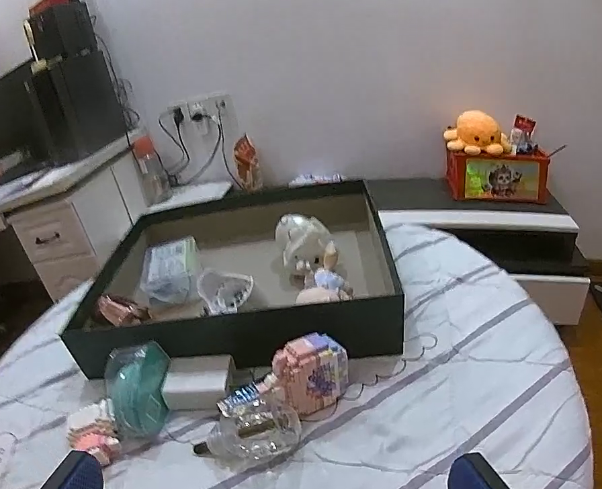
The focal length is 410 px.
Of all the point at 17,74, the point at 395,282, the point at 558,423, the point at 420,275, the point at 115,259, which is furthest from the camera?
the point at 17,74

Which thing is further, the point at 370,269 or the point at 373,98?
the point at 373,98

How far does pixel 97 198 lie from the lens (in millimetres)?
1233

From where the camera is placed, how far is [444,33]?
1.220 metres

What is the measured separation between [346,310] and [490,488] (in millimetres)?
206

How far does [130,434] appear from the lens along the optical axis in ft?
0.830

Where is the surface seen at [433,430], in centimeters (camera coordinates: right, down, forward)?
(8.6, 11.3, 23.3)

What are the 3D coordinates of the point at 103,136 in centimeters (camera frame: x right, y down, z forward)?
(-68.3, -41.6, 133.1)

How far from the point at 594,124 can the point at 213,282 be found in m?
1.569

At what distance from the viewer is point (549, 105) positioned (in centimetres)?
125.1

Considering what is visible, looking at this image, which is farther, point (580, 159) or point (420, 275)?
point (580, 159)

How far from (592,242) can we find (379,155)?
3.196ft

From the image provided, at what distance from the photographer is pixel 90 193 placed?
3.926 feet

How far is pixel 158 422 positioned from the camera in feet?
0.860

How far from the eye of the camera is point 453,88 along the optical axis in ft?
4.289

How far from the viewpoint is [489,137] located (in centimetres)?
115.7

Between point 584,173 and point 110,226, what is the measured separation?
174.0 centimetres

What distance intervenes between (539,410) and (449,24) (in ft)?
4.419

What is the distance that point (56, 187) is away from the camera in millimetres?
1077

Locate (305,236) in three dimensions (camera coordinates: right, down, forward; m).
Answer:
(0.004, -0.007, 0.393)

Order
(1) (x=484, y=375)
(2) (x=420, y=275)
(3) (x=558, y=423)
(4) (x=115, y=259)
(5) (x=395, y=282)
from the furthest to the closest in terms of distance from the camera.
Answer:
1. (4) (x=115, y=259)
2. (2) (x=420, y=275)
3. (5) (x=395, y=282)
4. (1) (x=484, y=375)
5. (3) (x=558, y=423)

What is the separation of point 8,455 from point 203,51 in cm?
142.1

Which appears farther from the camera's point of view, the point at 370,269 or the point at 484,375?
the point at 370,269
